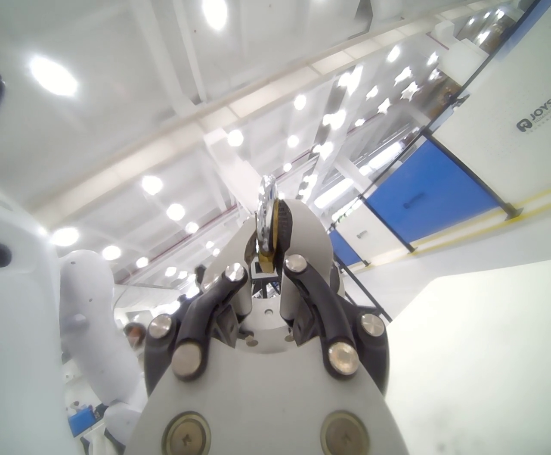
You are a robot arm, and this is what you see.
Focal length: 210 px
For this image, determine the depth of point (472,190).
Approx. 1.91 meters.
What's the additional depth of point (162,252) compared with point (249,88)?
Approx. 2.44 meters.
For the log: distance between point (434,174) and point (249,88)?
Approx. 2.94 meters.
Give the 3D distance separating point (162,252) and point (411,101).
Approx. 8.72 meters.
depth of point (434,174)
Approx. 2.12 meters.
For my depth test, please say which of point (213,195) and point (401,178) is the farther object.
Point (213,195).
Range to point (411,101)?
Approx. 6.15 meters.
